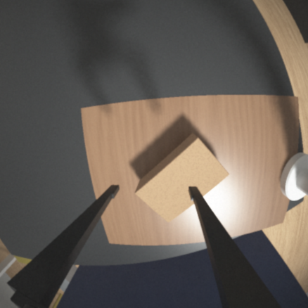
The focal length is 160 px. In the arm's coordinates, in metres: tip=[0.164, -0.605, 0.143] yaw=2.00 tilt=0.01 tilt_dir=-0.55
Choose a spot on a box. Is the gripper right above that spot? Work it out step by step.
Box: at (178, 177)
Spot straight below the gripper: (159, 157)
Error right in the picture ≈ 0.026 m
Error up in the picture ≈ -0.012 m
Picture right, in the arm's axes = (cos(yaw), sin(yaw)) = (cos(2.00), sin(2.00)) = (-0.416, 0.909)
Picture up, in the arm's axes = (-sin(yaw), cos(yaw)) = (-0.909, -0.416)
Move = error right × picture right + error up × picture up = 0.026 × (-0.416, 0.909) + (-0.012) × (-0.909, -0.416) = (0.000, 0.029) m
Target = tip + move = (0.164, -0.605) + (0.000, 0.029) = (0.164, -0.576) m
Length of the move = √(0.000² + 0.029²) = 0.029 m
Lined up (within 0.02 m)? 0.029 ≥ 0.02, so no
